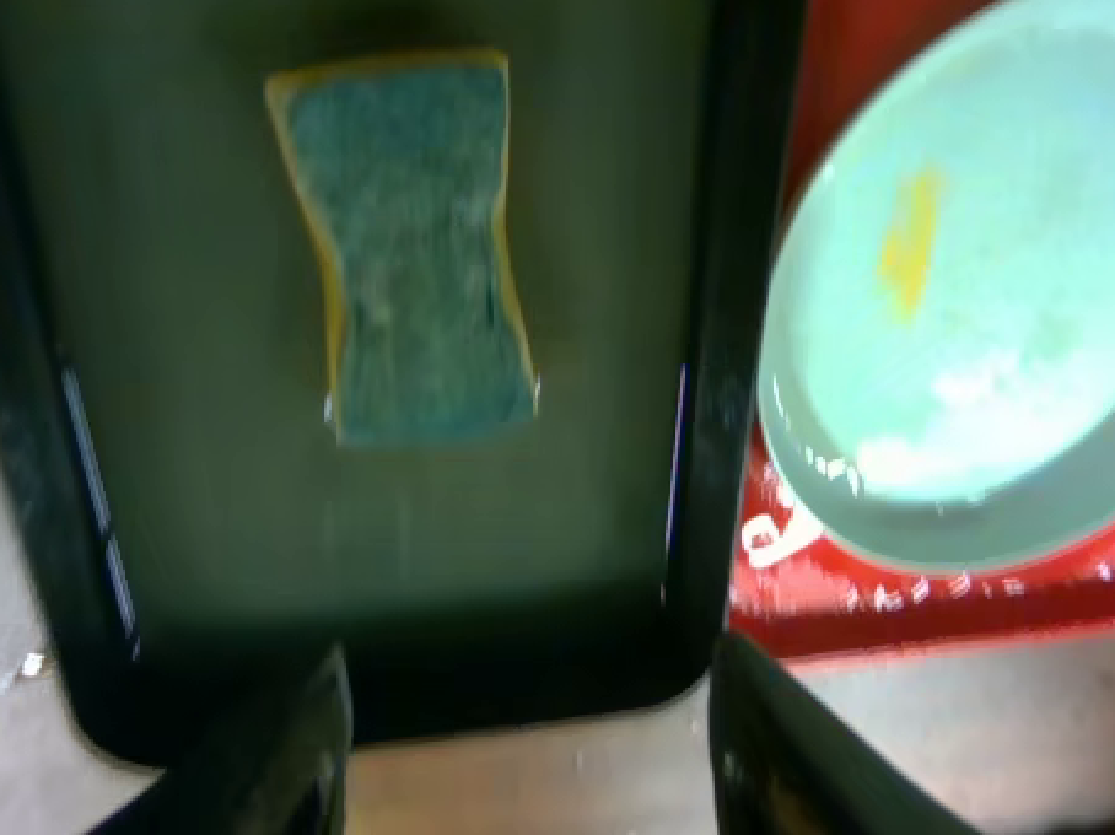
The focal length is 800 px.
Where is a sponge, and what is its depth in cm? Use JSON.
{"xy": [389, 121], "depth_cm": 18.0}
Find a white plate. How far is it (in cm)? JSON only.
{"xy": [1049, 268], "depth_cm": 25.5}
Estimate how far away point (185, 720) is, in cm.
24.7
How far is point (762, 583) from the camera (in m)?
0.288
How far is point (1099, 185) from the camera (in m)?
0.246
